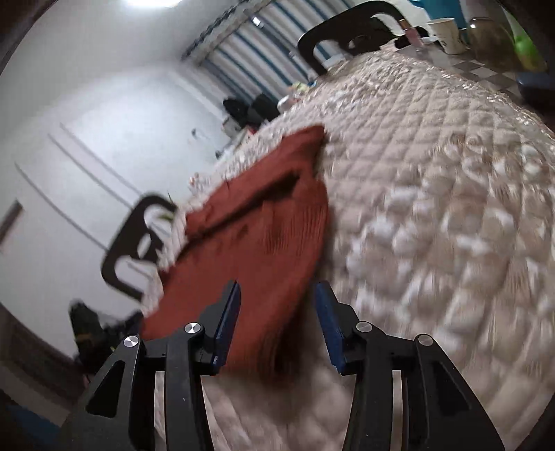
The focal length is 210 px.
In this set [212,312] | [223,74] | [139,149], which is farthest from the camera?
[223,74]

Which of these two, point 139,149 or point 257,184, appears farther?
point 139,149

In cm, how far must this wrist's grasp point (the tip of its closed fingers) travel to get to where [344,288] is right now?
5.1

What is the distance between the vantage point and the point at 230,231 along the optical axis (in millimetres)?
309

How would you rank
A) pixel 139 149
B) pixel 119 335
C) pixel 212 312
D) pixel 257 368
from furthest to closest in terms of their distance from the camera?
pixel 139 149, pixel 119 335, pixel 257 368, pixel 212 312

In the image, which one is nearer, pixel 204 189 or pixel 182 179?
pixel 204 189

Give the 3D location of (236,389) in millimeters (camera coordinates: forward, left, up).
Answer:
(150, 35, -138)

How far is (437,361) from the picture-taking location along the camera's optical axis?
0.050m

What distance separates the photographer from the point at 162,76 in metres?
2.396

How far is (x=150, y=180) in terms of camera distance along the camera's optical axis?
5.896ft

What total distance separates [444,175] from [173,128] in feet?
9.536

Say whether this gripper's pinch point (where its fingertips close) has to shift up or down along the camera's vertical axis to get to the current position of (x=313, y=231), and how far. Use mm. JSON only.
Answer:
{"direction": "up", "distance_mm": 38}

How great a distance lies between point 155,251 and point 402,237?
0.758m

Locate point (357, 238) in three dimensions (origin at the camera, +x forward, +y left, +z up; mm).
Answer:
(162, -65, -4)

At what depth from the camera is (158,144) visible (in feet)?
6.599

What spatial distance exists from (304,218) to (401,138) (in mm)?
139

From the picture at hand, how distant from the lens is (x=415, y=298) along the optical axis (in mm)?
104

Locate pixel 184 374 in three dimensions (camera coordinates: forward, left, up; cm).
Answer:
(5.2, 2.9, -4.5)

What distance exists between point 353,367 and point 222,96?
4519 mm

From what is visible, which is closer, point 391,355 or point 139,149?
point 391,355

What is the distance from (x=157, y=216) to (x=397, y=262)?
1994mm

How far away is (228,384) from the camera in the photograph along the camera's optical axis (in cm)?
15.8

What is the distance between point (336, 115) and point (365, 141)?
0.137m

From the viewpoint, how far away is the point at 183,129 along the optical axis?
2412mm

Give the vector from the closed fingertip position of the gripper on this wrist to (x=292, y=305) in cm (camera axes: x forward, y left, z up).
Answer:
(2.1, -1.1, -1.6)

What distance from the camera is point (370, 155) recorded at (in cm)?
20.7

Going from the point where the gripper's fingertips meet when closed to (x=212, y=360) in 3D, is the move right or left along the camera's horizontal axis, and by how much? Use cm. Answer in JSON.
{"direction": "left", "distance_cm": 2.5}
